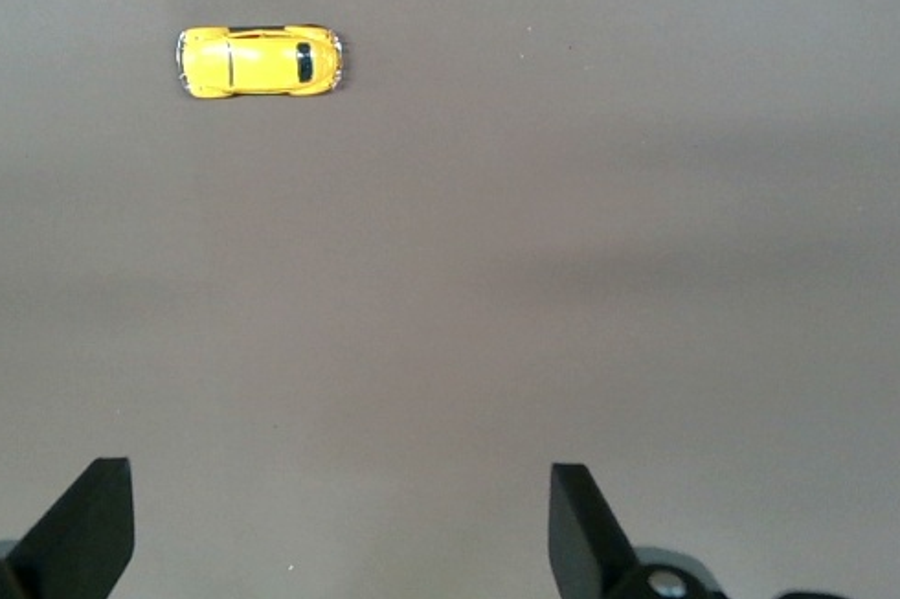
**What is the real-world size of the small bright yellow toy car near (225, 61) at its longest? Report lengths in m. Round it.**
around 0.11 m

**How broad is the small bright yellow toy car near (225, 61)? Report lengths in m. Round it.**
Around 0.04 m across.

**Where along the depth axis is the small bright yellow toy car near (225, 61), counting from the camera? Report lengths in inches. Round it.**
The depth is 19 in.

